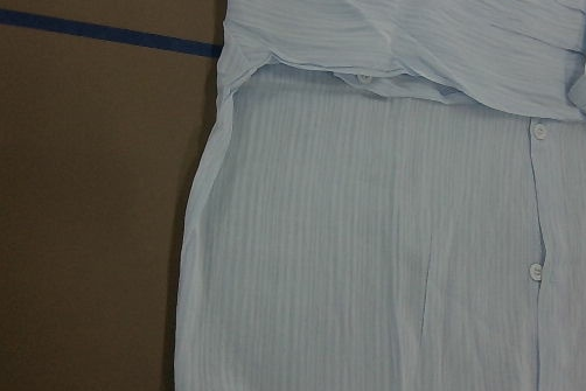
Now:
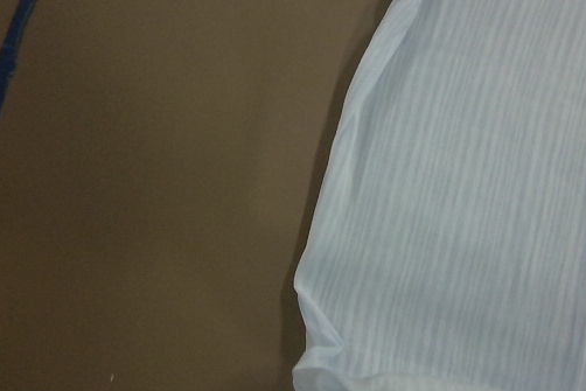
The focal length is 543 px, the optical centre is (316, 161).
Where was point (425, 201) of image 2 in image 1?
[263, 282]
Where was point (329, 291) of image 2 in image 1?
[199, 372]
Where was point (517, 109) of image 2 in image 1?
[321, 195]
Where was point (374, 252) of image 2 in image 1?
[230, 332]
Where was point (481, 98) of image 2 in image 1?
[293, 193]
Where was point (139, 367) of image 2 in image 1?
out of view
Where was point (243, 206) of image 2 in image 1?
[116, 319]
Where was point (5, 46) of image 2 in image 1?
out of view
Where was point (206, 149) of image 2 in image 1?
[76, 280]
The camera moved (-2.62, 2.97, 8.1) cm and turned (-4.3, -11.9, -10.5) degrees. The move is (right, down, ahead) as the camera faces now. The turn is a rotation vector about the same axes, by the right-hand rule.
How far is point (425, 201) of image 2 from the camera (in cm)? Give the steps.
In image 1: (263, 282)
Lens distortion: small
Corrected for the turn = (263, 282) rotated by (4.3, 11.9, 10.5) degrees = (358, 238)
Shift in x = 358 - 425 = -67 px
Pixels from centre = 358 - 316 = 42 px
Depth = (focal length * move right - pixels from centre * move ahead) / shift = (543 * (-2.62) - 42 * 8.1) / (-67) = (-1422.66 - 340.2) / (-67) = -1762.86 / (-67) = 26.3 cm
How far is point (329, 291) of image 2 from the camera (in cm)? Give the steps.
In image 1: (199, 372)
Lens distortion: small
Corrected for the turn = (199, 372) rotated by (4.3, 11.9, 10.5) degrees = (284, 308)
Shift in x = 284 - 329 = -45 px
Pixels from centre = 284 - 316 = -32 px
Depth = (focal length * move right - pixels from centre * move ahead) / shift = (543 * (-2.62) - (-32) * 8.1) / (-45) = (-1422.66 - (-259.2)) / (-45) = -1163.46 / (-45) = 25.9 cm
